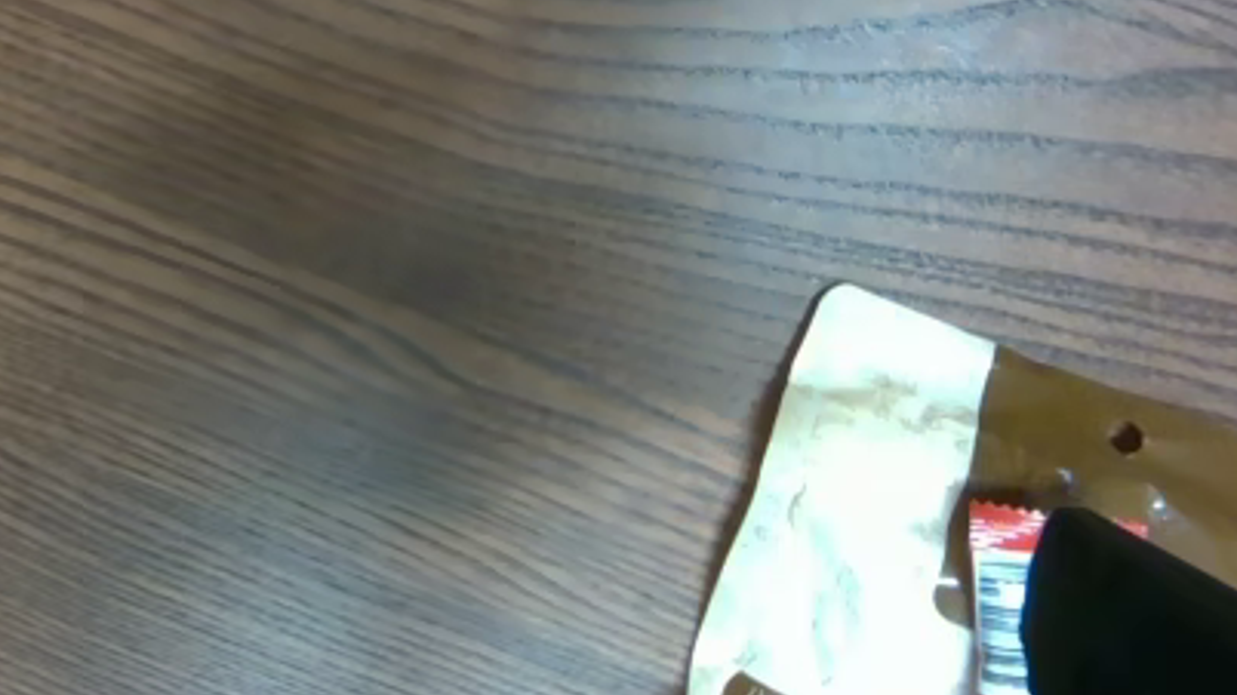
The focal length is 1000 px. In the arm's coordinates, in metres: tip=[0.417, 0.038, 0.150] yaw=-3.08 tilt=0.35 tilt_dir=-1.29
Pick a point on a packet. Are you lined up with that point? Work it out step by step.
Packet: at (930, 422)
Where the gripper would land: (529, 278)
Gap right in the picture ≈ 0.097 m
Gap up in the picture ≈ -0.033 m
Picture right, in the arm's axes = (cos(yaw), sin(yaw)) = (cos(-3.08), sin(-3.08)) = (-0.998, -0.062)
Picture up, in the arm's axes = (-sin(yaw), cos(yaw)) = (0.062, -0.998)
Move = gap right * picture right + gap up * picture up = 0.097 * (-0.998, -0.062) + (-0.033) * (0.062, -0.998) = (-0.099, 0.027) m
New position = tip + move = (0.417, 0.038) + (-0.099, 0.027) = (0.318, 0.065) m
Distance to move = sqrt((-0.099)^2 + 0.027^2) = 0.103 m
Lined up (within 0.02 m)? 0.103 >= 0.02, so no
